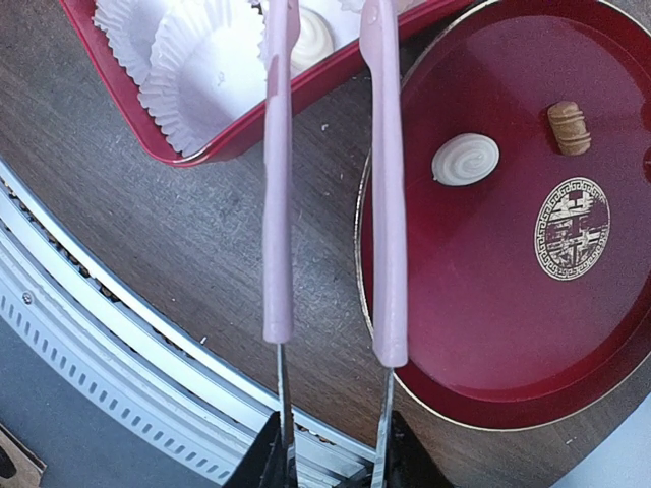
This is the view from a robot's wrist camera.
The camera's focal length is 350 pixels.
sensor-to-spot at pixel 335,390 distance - 22.3 cm
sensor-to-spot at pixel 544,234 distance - 19.0 cm
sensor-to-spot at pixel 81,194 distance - 18.2 cm
